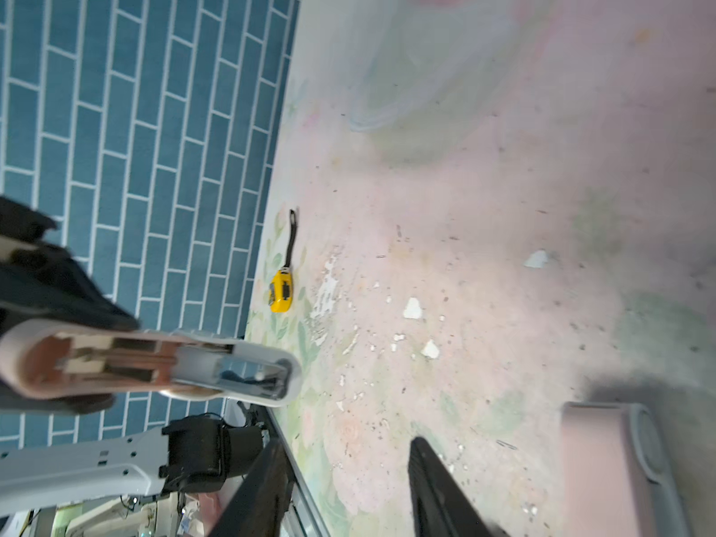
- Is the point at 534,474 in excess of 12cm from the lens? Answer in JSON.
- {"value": true}
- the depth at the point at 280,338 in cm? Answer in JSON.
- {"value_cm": 49.1}
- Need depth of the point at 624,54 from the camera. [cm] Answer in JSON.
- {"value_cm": 16.0}
